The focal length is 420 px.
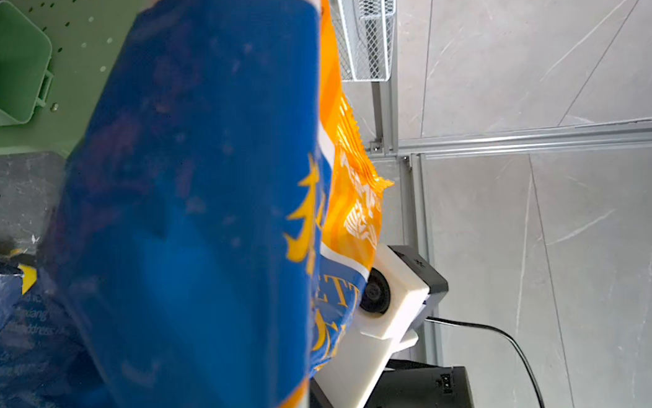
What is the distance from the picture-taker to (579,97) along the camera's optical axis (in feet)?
2.849

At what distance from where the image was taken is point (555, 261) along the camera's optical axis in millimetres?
918

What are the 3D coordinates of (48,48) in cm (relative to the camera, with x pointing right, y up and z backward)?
(-26.2, 13.8, -34.2)

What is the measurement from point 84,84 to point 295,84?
355mm

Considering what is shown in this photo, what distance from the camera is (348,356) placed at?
209mm

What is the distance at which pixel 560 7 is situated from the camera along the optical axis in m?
0.656

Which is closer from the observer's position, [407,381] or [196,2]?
[196,2]

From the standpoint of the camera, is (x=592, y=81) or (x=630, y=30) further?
(x=592, y=81)

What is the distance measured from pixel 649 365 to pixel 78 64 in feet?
3.201

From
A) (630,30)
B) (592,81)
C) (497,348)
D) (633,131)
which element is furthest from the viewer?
(633,131)

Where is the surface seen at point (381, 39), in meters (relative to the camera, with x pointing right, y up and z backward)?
(0.075, 0.228, -0.635)

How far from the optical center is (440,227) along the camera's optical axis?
962 mm

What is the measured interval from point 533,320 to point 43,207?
86.0cm

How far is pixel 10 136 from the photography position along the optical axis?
33.3 cm

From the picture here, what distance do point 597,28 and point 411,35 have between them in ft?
0.837

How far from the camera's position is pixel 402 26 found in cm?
67.5

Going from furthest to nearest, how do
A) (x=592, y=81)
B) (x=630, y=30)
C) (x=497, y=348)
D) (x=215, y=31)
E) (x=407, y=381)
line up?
(x=497, y=348), (x=592, y=81), (x=630, y=30), (x=407, y=381), (x=215, y=31)

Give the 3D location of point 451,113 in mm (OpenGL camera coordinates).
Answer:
(238, 173, -904)

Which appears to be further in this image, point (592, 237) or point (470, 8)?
point (592, 237)

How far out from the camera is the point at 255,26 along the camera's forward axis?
0.215 feet

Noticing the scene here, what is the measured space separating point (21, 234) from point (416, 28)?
0.622 meters

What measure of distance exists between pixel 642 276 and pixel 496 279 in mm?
224

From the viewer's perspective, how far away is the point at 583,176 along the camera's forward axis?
961 mm
